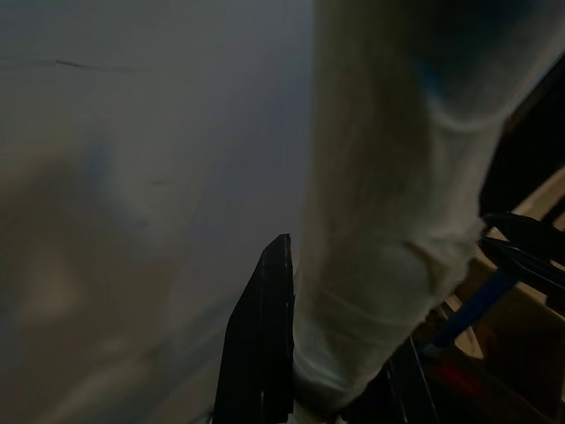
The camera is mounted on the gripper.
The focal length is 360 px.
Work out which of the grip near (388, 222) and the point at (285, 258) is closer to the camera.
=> Closer: the grip near (388, 222)
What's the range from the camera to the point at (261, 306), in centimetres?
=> 7.4 centimetres or so.
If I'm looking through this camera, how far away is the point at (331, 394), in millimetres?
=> Close to 64 millimetres.
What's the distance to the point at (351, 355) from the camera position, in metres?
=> 0.059 metres or so.
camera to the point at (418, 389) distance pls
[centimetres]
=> Close to 6.4 centimetres.
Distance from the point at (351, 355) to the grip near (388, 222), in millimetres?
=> Around 24 millimetres, point to point.
